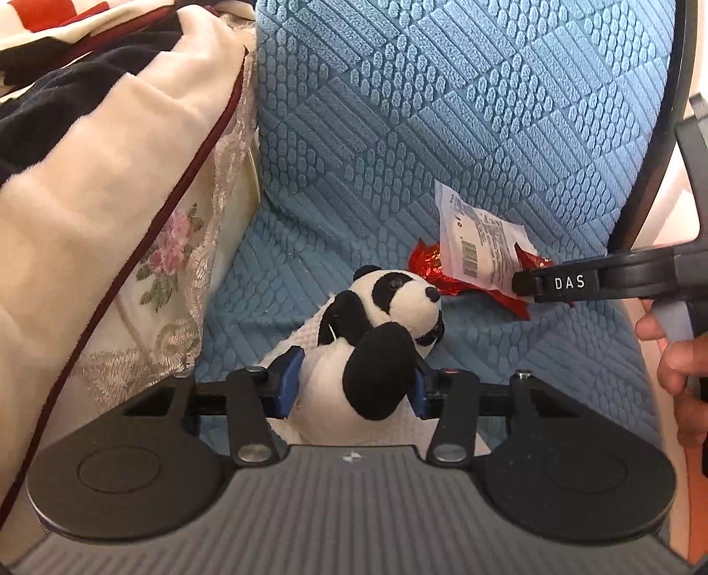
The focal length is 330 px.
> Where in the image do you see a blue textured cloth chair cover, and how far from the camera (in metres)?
(x=487, y=111), 0.225 metres
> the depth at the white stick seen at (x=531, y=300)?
I can't answer that: there isn't a white stick in the photo.
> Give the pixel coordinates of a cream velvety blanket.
(x=89, y=186)
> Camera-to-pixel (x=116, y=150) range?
Its depth is about 0.120 metres.
